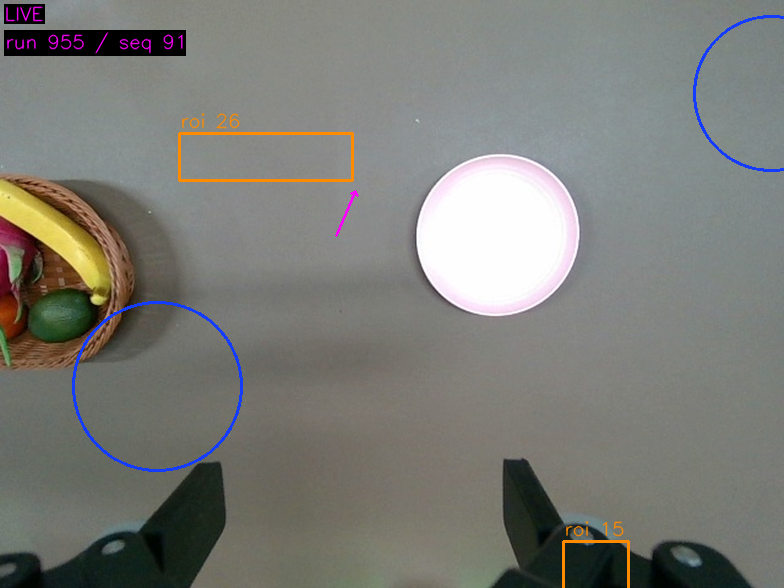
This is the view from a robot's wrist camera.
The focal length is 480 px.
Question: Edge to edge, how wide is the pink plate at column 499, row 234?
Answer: 19.8 centimetres

